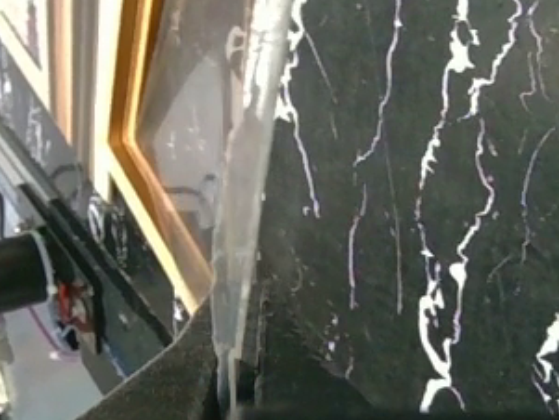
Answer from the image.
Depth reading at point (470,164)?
about 0.244m
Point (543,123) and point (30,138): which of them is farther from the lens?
point (30,138)
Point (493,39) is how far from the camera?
about 0.225m
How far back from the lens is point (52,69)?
about 0.579m
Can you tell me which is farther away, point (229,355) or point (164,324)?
point (164,324)
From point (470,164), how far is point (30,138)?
about 0.523m
